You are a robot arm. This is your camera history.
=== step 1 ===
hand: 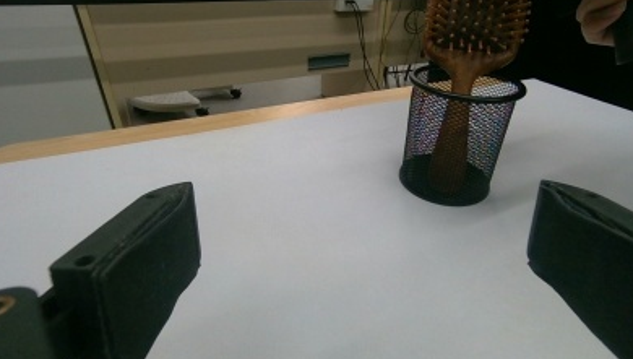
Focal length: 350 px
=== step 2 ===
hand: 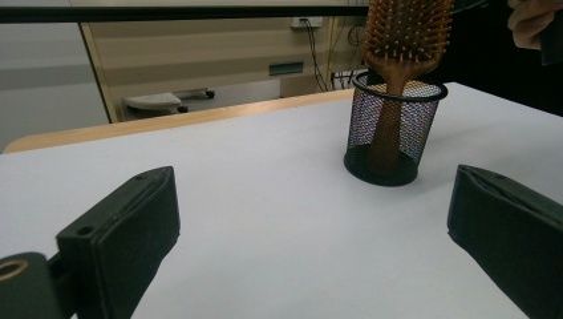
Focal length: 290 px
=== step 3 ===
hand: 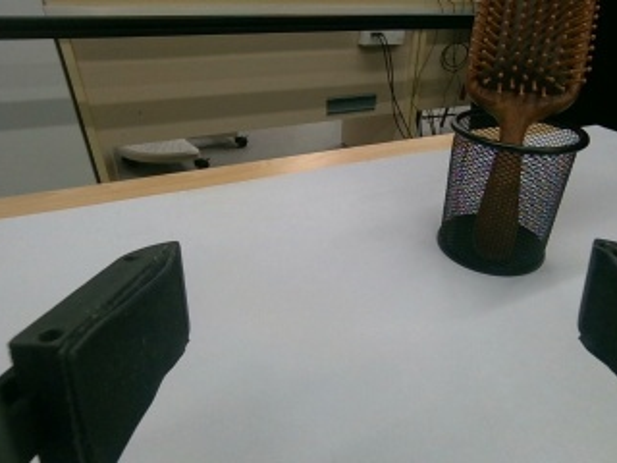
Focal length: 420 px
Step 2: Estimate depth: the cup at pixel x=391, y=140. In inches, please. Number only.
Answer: 10.8
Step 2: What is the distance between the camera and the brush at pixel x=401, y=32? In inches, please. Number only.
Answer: 11.3
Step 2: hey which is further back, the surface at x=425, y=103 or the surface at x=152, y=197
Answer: surface at x=425, y=103
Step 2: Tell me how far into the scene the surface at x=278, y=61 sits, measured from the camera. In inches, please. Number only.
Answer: 60.6
